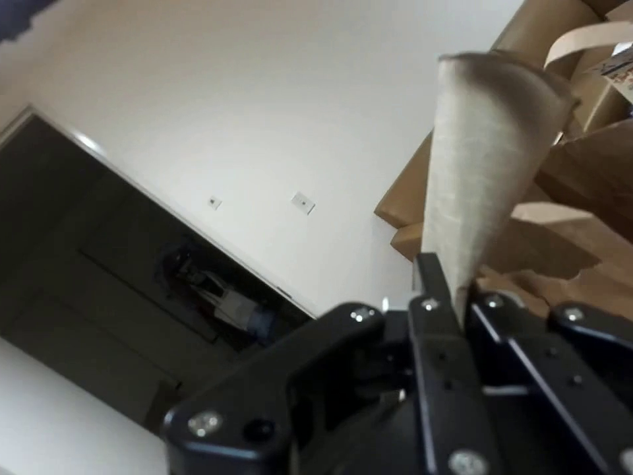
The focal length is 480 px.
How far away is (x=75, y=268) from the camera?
16.934 ft

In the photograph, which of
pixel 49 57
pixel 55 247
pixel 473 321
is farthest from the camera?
pixel 55 247

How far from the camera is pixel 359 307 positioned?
0.399ft

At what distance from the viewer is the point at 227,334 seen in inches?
165.15

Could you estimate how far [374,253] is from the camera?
278.9 cm

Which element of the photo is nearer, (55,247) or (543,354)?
(543,354)

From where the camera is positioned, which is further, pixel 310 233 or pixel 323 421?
pixel 310 233

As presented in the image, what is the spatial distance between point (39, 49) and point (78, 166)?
2.295 meters

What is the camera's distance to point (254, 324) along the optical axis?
4.043 metres

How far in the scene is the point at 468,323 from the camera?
0.133 m

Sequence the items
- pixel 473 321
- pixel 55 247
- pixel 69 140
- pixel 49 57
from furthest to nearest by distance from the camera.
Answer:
pixel 55 247 → pixel 69 140 → pixel 49 57 → pixel 473 321

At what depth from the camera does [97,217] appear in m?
5.217

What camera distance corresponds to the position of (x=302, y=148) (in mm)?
2753

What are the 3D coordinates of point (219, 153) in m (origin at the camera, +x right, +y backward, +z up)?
(-0.518, -2.645, 0.452)

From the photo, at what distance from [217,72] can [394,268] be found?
58.00 inches

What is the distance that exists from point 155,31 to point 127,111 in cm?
46.3

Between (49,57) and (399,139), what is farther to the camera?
(399,139)

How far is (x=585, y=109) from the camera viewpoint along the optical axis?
2.453 metres

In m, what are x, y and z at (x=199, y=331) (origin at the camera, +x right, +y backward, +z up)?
(-1.250, -5.314, -1.013)

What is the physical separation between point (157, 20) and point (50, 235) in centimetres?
330.0

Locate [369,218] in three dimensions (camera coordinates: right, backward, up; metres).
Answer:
(0.312, -2.806, 0.114)

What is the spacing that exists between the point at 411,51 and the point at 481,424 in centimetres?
319.6

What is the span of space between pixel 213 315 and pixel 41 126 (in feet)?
6.475
